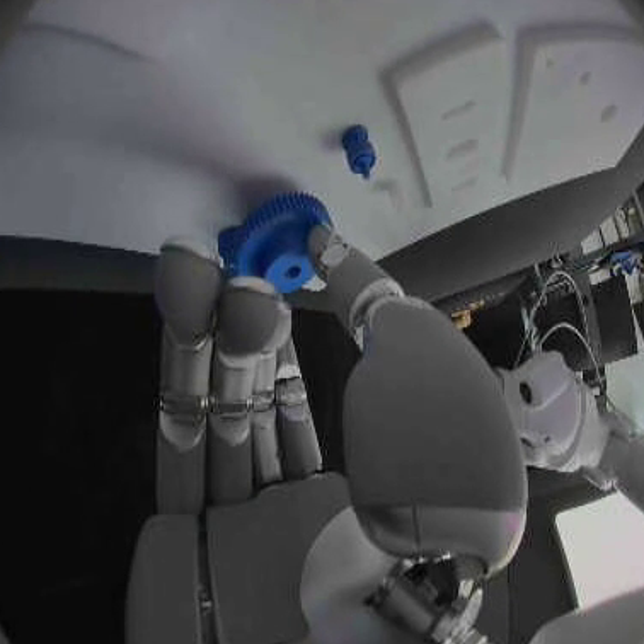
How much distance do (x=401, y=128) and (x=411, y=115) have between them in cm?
1.4

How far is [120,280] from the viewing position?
0.155 m

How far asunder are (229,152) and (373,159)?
2.68 inches

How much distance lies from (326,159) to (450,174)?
8.3 cm

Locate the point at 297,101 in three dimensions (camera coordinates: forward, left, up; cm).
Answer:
(8.0, 1.0, 7.3)

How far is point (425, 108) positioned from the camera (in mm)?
83

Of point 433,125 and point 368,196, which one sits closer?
point 433,125

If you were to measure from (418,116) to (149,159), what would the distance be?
123 millimetres

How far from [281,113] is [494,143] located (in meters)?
0.126

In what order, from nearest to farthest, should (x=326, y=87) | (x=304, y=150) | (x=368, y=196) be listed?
(x=326, y=87), (x=304, y=150), (x=368, y=196)

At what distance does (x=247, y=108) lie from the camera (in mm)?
77

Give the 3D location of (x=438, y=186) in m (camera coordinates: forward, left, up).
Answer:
(0.138, -0.080, 0.076)

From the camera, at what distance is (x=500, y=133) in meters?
0.096

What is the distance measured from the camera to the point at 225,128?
81 millimetres

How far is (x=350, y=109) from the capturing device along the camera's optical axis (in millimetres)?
88

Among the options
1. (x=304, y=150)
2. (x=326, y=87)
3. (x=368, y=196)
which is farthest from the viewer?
(x=368, y=196)

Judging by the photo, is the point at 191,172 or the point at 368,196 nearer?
the point at 191,172

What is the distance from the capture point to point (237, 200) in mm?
123

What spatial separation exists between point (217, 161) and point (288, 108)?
0.040m

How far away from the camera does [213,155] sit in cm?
9.1

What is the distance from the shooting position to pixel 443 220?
0.646ft

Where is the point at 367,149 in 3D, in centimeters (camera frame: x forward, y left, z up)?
(9.6, -2.1, 6.5)

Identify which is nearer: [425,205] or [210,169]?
[210,169]
